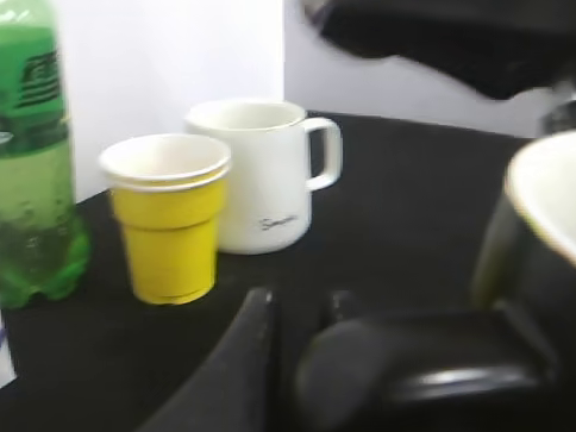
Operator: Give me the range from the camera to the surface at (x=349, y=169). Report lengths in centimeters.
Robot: Around 55.0 cm.
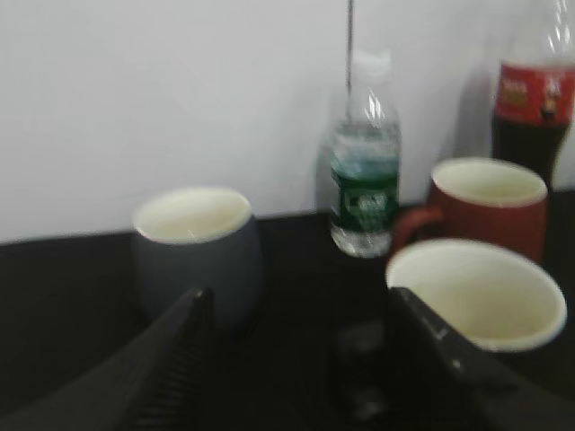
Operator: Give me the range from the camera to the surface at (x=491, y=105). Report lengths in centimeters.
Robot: Around 45.2 cm.
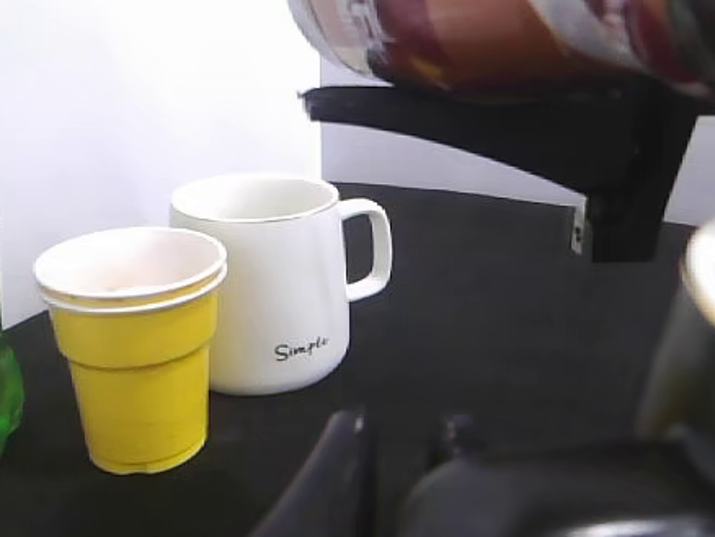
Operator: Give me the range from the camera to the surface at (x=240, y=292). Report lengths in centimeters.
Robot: Around 37.4 cm.
